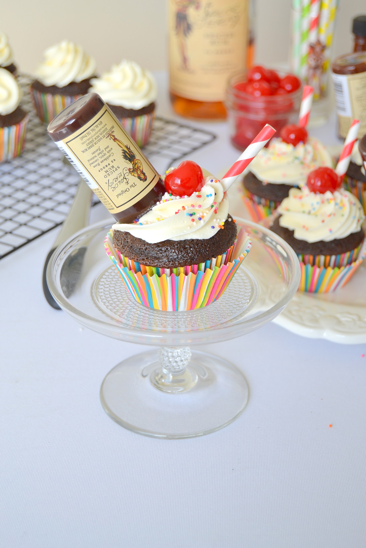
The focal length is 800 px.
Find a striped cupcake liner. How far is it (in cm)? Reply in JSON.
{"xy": [180, 278], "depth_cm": 43.0}
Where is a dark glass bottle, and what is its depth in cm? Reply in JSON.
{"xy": [106, 158], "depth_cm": 40.0}
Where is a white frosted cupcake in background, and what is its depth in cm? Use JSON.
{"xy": [281, 170], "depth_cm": 58.9}
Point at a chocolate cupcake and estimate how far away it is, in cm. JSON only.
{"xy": [180, 244], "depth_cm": 42.5}
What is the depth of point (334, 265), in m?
0.53
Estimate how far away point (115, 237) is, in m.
0.44
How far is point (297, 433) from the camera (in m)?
0.44
